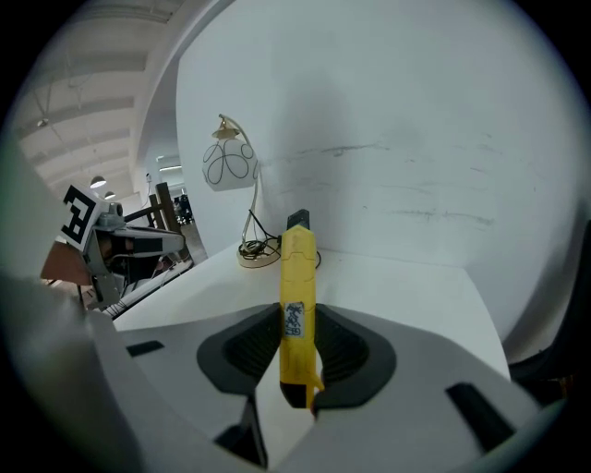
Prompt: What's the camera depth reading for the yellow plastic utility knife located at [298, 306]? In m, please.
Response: Its depth is about 0.101 meters.

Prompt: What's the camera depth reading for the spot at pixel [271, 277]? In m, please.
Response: Its depth is about 0.351 meters.

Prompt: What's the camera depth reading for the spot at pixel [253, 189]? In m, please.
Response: Its depth is about 0.489 meters.

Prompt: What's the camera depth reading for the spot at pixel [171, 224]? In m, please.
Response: Its depth is about 1.556 meters.

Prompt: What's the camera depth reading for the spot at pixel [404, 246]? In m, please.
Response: Its depth is about 0.316 meters.

